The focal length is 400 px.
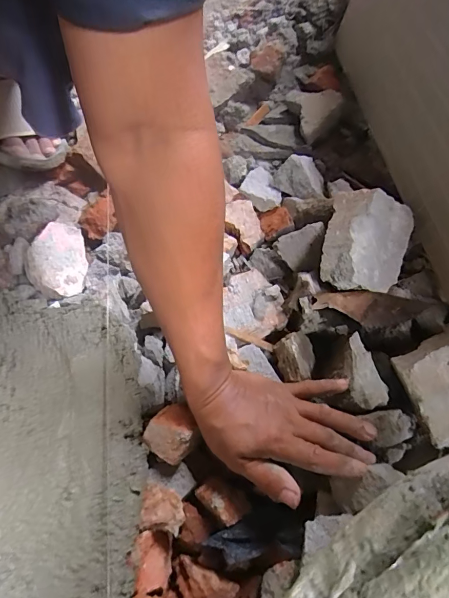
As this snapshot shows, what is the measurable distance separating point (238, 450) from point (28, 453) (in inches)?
7.09

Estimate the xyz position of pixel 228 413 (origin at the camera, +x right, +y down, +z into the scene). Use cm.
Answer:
(0.4, 9.8, 33.6)

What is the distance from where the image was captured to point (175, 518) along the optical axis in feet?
1.120

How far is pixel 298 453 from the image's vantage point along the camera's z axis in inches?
12.58

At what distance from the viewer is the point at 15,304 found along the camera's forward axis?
0.409 meters

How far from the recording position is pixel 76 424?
0.353 meters

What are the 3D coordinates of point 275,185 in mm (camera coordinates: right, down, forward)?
(69, -154, 537)

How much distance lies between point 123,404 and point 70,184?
333mm

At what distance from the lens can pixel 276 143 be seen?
58.7cm

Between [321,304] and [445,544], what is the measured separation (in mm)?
263

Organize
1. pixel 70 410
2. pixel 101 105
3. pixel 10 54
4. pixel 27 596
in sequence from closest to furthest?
pixel 101 105 < pixel 10 54 < pixel 27 596 < pixel 70 410

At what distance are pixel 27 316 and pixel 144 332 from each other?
0.391ft

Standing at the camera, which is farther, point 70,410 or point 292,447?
point 70,410

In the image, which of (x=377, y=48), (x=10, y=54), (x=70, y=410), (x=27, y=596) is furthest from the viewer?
(x=377, y=48)

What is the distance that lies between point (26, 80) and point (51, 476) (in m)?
0.305

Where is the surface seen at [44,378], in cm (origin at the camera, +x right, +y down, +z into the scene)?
(-17.0, 7.5, 37.3)

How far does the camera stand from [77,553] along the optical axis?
12.16 inches

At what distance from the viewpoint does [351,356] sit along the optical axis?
1.249 ft

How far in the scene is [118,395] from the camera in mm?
370

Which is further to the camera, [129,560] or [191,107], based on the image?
[129,560]

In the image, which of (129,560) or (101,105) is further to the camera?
(129,560)

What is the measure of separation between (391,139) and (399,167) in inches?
1.60

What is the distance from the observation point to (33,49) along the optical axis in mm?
255
